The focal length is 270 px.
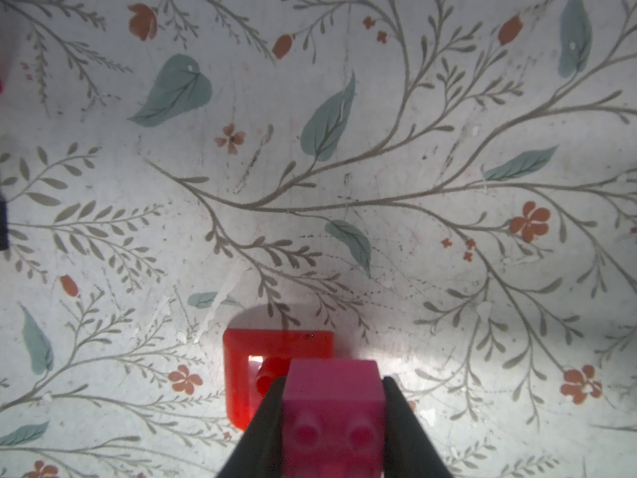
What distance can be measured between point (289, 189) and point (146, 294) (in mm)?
75

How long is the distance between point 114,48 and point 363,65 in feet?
0.308

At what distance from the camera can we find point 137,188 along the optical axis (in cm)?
11.1

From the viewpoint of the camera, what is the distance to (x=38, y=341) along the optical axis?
0.124 metres

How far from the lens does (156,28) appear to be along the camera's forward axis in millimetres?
101

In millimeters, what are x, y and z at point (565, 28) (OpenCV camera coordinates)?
(91, -73, 93)

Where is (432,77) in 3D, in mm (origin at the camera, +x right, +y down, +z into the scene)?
(43, -57, 99)

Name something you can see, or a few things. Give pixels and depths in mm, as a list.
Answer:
- red brick (246, 372): 111 mm
- pink lego brick (334, 413): 76 mm

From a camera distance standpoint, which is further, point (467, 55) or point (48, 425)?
point (48, 425)

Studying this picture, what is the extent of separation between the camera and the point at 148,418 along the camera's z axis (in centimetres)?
12.8

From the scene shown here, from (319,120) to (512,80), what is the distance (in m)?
0.074

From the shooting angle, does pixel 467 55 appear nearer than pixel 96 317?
Yes

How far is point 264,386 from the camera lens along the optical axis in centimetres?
11.0

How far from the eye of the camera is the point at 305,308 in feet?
0.380

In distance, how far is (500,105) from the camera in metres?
0.099

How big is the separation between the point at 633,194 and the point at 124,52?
0.674 feet

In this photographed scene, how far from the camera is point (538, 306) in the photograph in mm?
110
